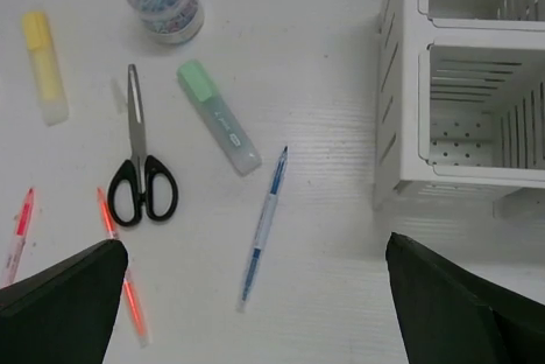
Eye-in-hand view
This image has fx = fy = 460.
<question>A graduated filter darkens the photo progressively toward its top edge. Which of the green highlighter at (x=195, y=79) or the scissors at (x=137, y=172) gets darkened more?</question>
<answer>the green highlighter</answer>
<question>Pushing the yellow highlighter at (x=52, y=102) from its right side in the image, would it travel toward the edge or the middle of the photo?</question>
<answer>the edge</answer>
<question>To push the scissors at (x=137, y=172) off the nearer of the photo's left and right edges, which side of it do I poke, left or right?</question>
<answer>right</answer>
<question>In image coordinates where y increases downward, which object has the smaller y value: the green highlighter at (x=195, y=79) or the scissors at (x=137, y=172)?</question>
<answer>the green highlighter</answer>
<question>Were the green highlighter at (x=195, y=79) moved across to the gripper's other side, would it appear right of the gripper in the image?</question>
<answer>yes</answer>
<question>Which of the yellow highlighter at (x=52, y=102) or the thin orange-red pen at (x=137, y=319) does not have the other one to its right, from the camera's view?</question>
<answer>the thin orange-red pen</answer>
